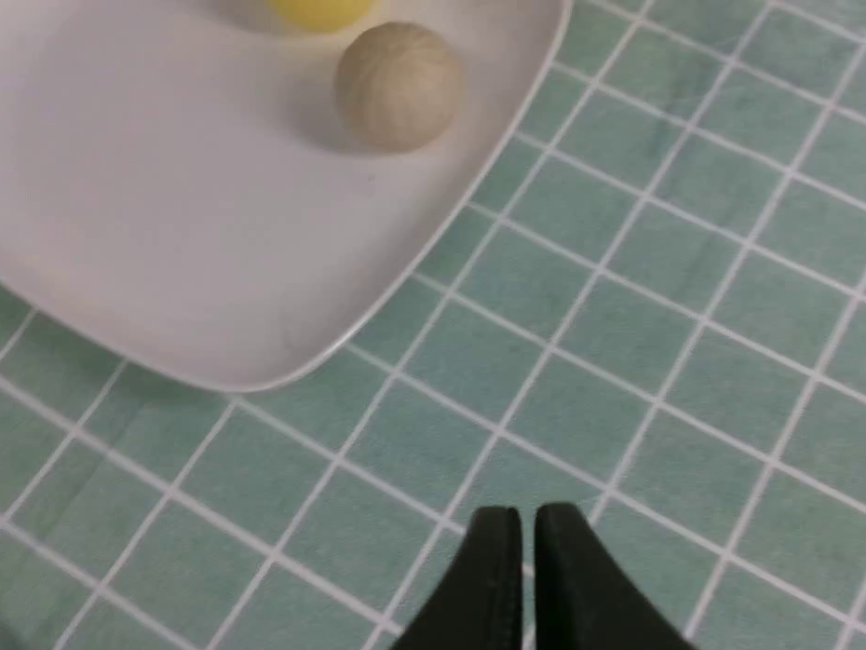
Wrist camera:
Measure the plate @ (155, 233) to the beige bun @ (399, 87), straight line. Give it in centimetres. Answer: Approx. 12.0cm
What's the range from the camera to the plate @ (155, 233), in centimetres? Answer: Approx. 35.7cm
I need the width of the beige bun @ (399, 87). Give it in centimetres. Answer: Approx. 5.5cm
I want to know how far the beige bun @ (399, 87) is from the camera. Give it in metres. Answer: Approx. 0.338m
